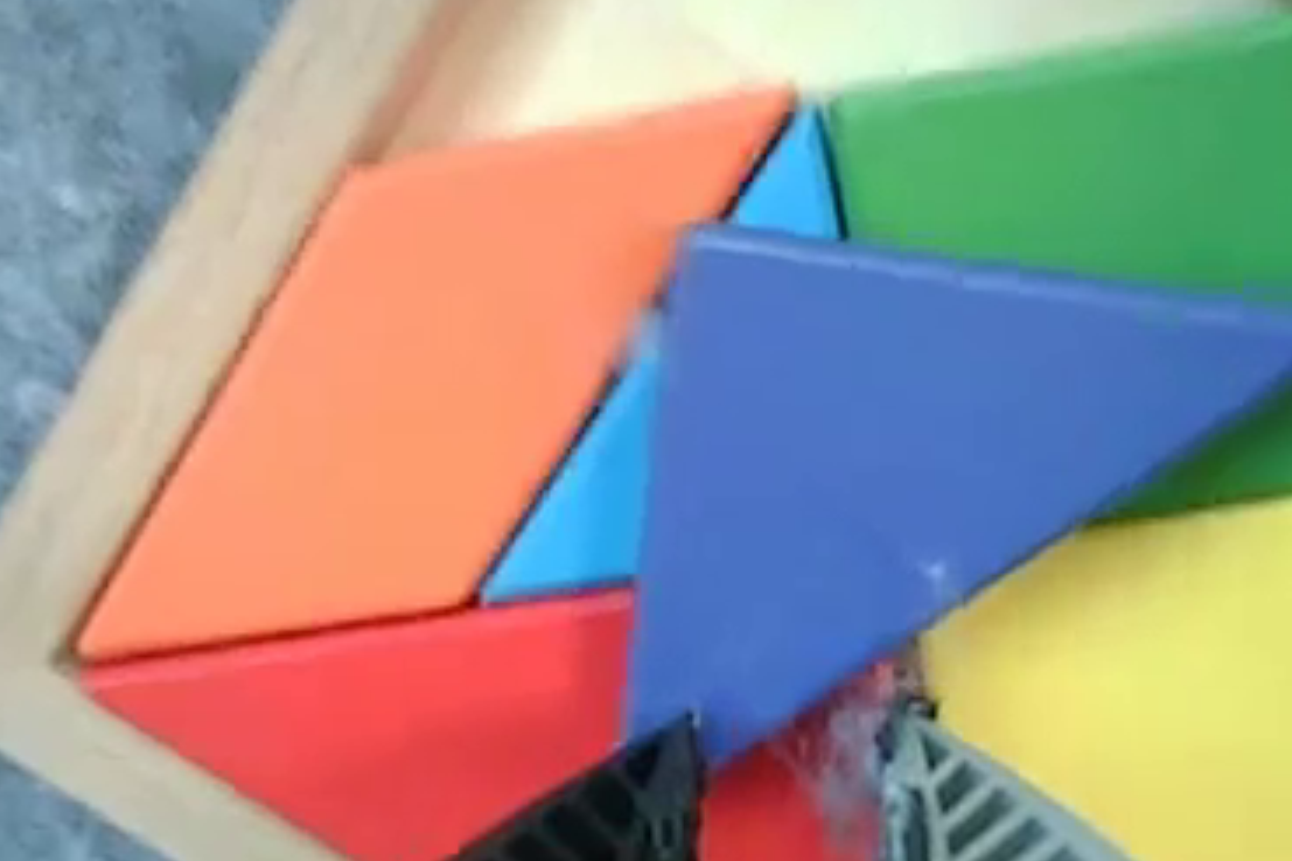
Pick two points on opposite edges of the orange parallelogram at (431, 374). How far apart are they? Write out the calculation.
Physical span ≈ 2.5 cm
Opposite edges: (283, 277), (562, 460)
Apparent span = √((562 - 283)² + (460 - 277)²) = 334 px
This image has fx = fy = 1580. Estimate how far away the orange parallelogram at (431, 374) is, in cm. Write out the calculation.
Depth = focal length · physical span / apparent span = 1580 · 2.5 / 334 = 11.8 cm
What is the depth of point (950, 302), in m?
0.110
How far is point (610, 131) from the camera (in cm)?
11.8
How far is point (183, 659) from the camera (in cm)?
13.2
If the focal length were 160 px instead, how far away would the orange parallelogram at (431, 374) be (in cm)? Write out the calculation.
Depth = focal length · physical span / apparent span = 160 · 2.5 / 334 = 1.2 cm
